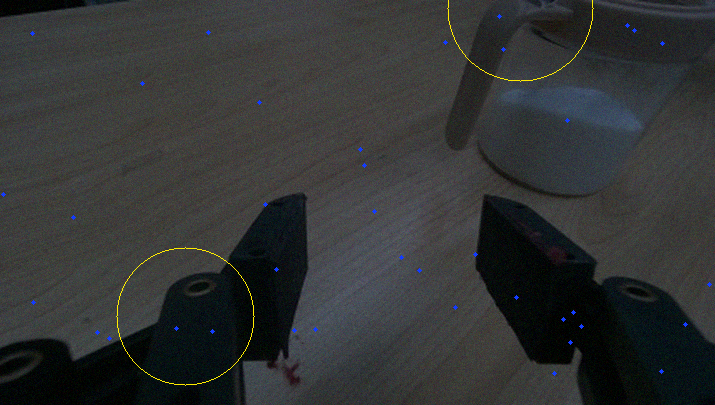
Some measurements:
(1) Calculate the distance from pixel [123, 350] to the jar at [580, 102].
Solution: 28.3 cm
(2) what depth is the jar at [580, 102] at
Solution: 24.8 cm
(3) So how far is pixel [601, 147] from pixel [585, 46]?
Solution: 8.2 cm
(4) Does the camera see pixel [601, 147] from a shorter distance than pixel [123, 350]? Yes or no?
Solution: No
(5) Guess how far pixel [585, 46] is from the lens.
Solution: 21.8 cm
